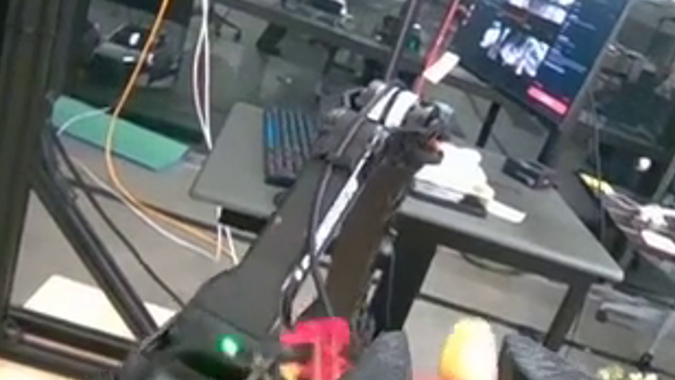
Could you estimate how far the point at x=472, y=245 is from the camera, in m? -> Approximately 1.22 m.
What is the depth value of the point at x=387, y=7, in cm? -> It's about 358 cm away.
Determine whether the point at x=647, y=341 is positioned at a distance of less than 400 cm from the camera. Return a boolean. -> True
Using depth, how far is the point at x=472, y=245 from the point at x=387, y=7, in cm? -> 257 cm
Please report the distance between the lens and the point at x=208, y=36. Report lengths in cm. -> 369 cm from the camera.
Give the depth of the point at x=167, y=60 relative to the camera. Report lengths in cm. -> Approximately 369 cm.
